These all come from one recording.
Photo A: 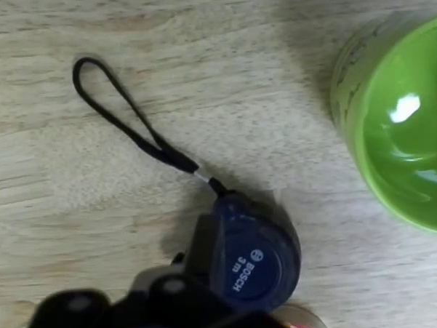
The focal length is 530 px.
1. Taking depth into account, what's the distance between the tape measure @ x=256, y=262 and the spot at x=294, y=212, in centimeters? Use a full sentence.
The segment joining the tape measure @ x=256, y=262 and the spot at x=294, y=212 has a length of 4.3 cm.
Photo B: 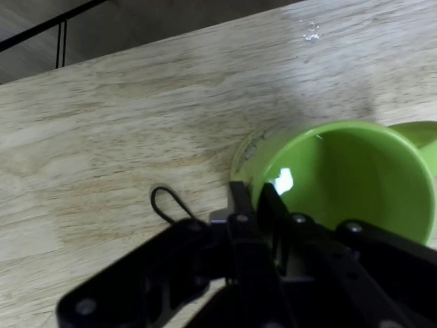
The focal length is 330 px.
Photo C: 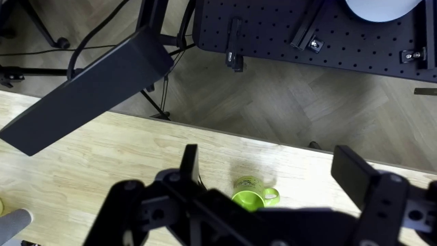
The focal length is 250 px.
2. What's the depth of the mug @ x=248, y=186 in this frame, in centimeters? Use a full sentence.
The z-distance from the camera to the mug @ x=248, y=186 is 61.9 cm.
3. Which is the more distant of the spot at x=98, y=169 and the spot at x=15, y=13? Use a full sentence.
Of the spot at x=98, y=169 and the spot at x=15, y=13, the more remote from the camera is the spot at x=15, y=13.
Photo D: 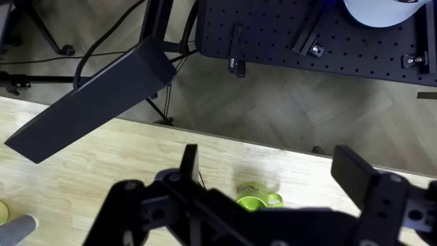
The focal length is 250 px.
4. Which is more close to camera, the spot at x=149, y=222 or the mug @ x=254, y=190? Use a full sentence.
From the camera's viewpoint, the closer of the spot at x=149, y=222 and the mug @ x=254, y=190 is the spot at x=149, y=222.
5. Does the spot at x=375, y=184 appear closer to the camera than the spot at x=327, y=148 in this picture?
yes
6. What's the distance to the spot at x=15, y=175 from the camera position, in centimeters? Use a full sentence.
From the viewpoint of this photo, the spot at x=15, y=175 is 83.8 cm away.
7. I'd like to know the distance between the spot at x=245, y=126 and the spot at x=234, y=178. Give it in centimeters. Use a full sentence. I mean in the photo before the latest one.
Between the spot at x=245, y=126 and the spot at x=234, y=178, the distance is 69.3 cm.
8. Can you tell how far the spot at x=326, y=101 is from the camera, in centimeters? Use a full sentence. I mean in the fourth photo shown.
Seen from the camera, the spot at x=326, y=101 lies at a depth of 126.7 cm.
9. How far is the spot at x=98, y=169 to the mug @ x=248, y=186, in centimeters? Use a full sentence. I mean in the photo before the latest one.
The distance separating the spot at x=98, y=169 and the mug @ x=248, y=186 is roughly 46.8 cm.
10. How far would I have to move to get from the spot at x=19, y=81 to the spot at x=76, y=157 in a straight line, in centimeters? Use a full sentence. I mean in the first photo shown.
Measured point to point, the spot at x=19, y=81 and the spot at x=76, y=157 are 4.9 cm apart.
